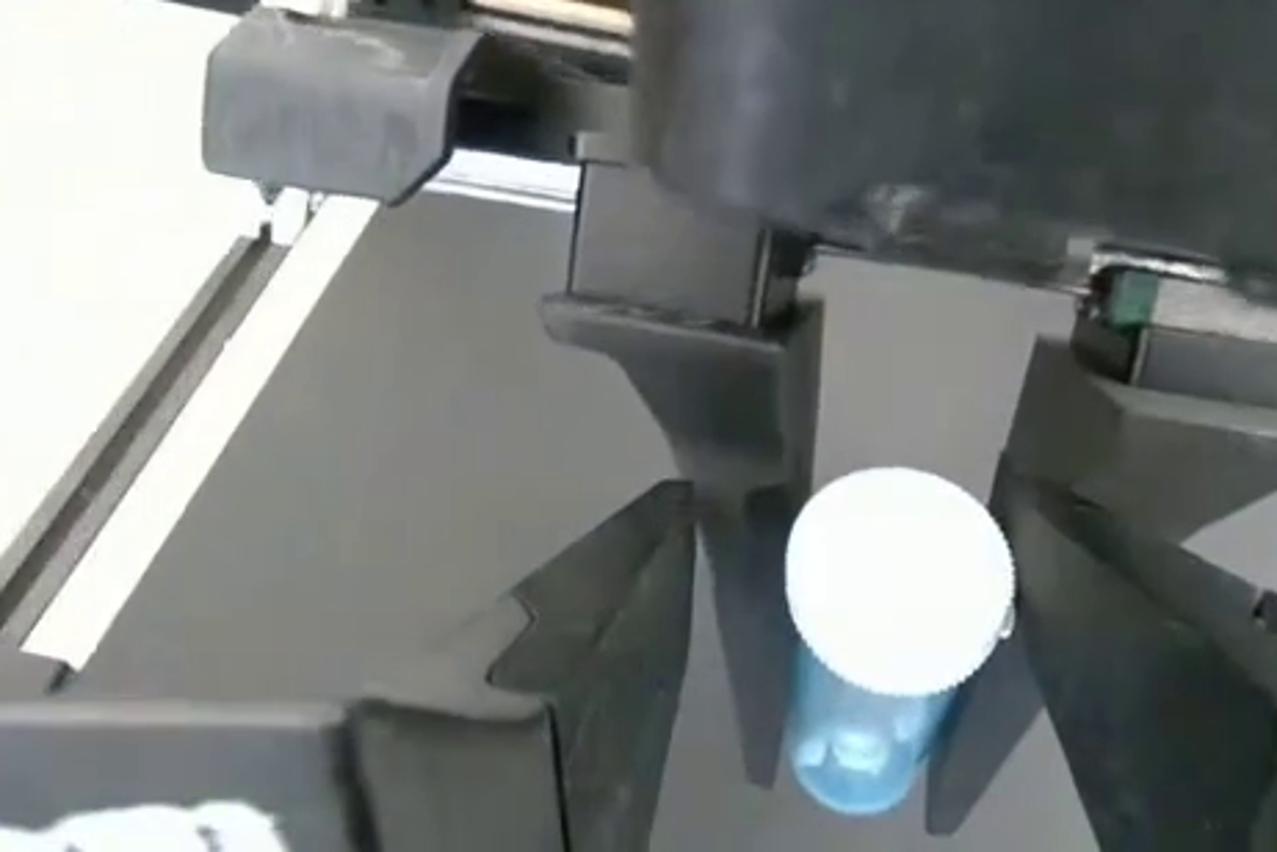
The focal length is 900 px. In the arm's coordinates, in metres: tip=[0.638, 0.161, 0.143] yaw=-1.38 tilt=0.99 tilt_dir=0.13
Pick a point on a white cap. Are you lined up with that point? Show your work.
White cap: pixel (899, 557)
Going straight down, the gripper lands at: (851, 510)
Gap right in the picture ≈ 0.005 m
Gap up in the picture ≈ -0.007 m
Picture right, in the arm's axes = (cos(yaw), sin(yaw)) = (cos(-1.38), sin(-1.38)) = (0.190, -0.982)
Picture up, in the arm's axes = (-sin(yaw), cos(yaw)) = (0.982, 0.190)
Move = gap right · picture right + gap up · picture up = 0.005 · (0.190, -0.982) + (-0.007) · (0.982, 0.190) = (-0.006, -0.006) m
Target = tip + move = (0.638, 0.161) + (-0.006, -0.006) = (0.632, 0.155) m
Length of the move = √((-0.006)² + (-0.006)²) = 0.008 m
Lined up (within 0.02 m)? 0.008 < 0.02, so yes
